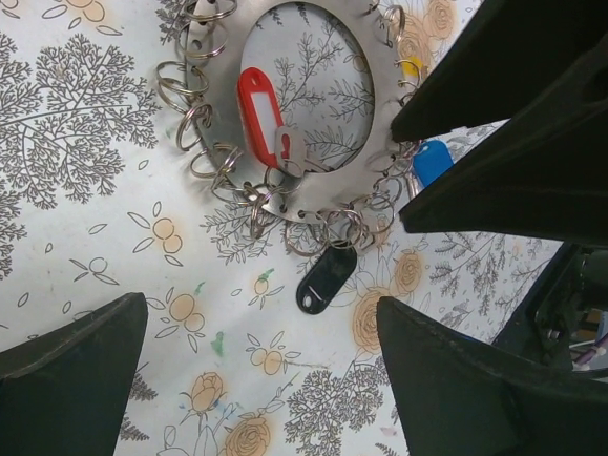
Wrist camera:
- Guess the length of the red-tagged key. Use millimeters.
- 48 mm.
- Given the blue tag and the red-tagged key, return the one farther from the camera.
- The blue tag.
